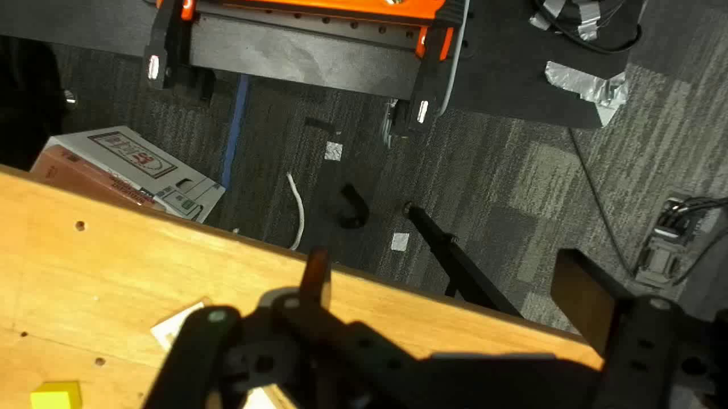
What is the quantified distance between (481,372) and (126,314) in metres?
0.38

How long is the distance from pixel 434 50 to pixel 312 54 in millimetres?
113

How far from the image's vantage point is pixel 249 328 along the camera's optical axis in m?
0.11

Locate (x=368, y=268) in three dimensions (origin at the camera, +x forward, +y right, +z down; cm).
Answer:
(136.5, 1.0, 20.5)

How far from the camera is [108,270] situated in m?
0.37

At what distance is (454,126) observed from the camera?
49.30 inches

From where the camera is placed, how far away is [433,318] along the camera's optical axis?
1.280ft

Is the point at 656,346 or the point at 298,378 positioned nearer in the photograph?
the point at 656,346

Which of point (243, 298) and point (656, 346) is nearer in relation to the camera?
point (656, 346)

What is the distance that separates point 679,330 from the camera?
0.343ft

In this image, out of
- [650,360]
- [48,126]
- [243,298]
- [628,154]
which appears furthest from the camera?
[628,154]

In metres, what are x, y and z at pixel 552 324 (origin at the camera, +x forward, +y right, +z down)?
(1.448, 0.649, 0.409)

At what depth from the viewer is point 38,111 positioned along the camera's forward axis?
111.0cm

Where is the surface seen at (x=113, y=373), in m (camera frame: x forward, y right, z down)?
(0.395, -0.238, 0.158)

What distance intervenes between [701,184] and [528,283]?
0.62m

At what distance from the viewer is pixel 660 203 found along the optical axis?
1340 mm

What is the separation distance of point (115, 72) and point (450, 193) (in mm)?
1037

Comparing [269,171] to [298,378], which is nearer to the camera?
[298,378]

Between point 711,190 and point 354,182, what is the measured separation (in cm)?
113.5

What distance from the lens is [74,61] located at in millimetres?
1171

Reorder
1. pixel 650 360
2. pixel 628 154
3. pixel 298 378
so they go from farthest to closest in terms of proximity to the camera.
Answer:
pixel 628 154
pixel 298 378
pixel 650 360

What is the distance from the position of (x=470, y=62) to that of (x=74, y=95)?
1.24 metres

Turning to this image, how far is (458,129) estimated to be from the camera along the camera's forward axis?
4.117ft
